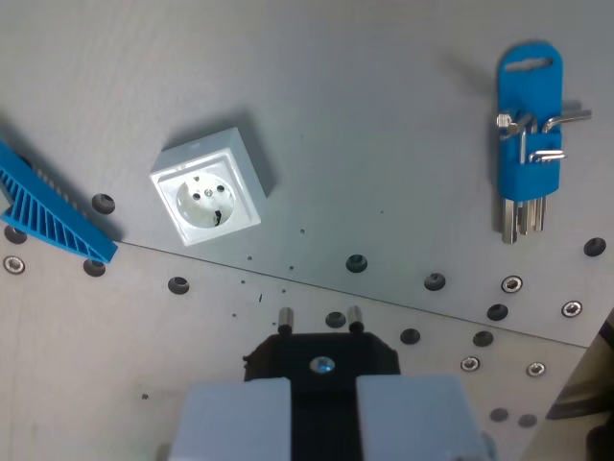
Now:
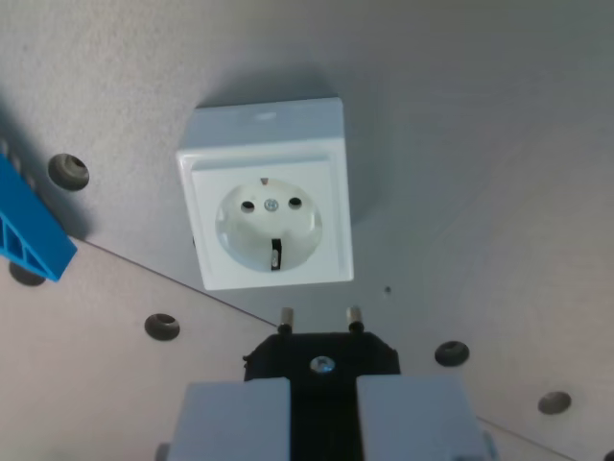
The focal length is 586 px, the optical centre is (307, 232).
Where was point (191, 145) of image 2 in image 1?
[156, 169]
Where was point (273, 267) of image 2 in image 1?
[216, 224]
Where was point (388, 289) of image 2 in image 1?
[302, 231]
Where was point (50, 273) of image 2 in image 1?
[104, 259]
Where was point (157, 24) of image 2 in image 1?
[129, 112]
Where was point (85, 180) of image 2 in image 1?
[113, 206]
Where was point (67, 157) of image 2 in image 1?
[101, 196]
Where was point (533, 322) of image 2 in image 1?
[398, 231]
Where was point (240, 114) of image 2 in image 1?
[182, 148]
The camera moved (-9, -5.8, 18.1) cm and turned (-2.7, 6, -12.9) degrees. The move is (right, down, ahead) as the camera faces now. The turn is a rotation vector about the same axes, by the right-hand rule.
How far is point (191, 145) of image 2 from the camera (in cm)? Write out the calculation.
In image 1: (156, 169)
Lens distortion: small
Without the rotation = (156, 169) rotated by (2.7, -6, 12.9) degrees = (110, 98)
Shift in x = 110 − 191 = -81 px
Pixels from centre = 110 − 307 = -197 px
Depth = (focal length × move right − pixels from centre × move ahead) ÷ shift = (586 × (-9) − (-197) × 18.1) ÷ (-81) = (-5274 − (-3565.7)) ÷ (-81) = -1708.3 ÷ (-81) = 21.1 cm
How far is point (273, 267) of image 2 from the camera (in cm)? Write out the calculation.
In image 1: (216, 224)
Lens distortion: small
Without the rotation = (216, 224) rotated by (2.7, -6, 12.9) degrees = (159, 168)
Shift in x = 159 − 273 = -114 px
Pixels from centre = 159 − 307 = -148 px
Depth = (focal length × move right − pixels from centre × move ahead) ÷ shift = (586 × (-9) − (-148) × 18.1) ÷ (-114) = (-5274 − (-2678.8)) ÷ (-114) = -2595.2 ÷ (-114) = 22.8 cm
